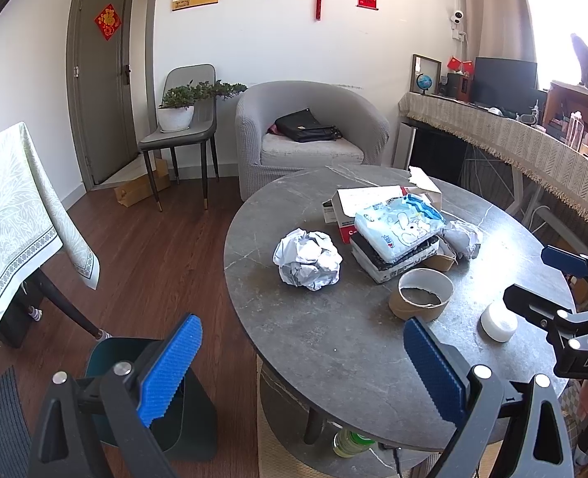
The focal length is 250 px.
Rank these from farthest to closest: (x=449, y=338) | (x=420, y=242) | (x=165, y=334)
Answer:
1. (x=165, y=334)
2. (x=420, y=242)
3. (x=449, y=338)

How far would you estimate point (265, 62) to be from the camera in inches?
51.94

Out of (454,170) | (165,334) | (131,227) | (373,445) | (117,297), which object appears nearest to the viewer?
(373,445)

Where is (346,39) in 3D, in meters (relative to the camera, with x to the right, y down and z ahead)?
(0.329, -1.296, 1.240)

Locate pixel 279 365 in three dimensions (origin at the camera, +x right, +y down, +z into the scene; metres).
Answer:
(-0.010, 0.082, 0.150)

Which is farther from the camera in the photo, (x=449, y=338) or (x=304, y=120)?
(x=304, y=120)

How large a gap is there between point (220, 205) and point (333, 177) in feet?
3.645

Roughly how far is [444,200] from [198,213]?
1.240m

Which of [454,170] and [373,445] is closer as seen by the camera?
[373,445]

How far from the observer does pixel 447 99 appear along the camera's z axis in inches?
41.07

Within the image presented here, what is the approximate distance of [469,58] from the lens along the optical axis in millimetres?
1147

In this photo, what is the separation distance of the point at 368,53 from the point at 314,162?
99.2 cm

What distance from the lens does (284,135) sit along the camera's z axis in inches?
52.06

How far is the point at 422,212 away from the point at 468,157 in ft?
5.657

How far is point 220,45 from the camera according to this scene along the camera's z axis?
121.7cm

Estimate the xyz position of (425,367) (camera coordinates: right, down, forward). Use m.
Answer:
(0.052, 0.050, 0.081)

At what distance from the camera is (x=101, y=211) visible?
137.6 centimetres

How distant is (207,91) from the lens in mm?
1206

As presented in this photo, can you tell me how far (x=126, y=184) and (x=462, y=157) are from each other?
7.765ft

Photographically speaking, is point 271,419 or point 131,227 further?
point 131,227

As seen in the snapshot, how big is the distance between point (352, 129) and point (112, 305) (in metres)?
1.372

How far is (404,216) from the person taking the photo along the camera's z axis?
21.8 centimetres

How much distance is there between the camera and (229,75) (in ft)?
4.420
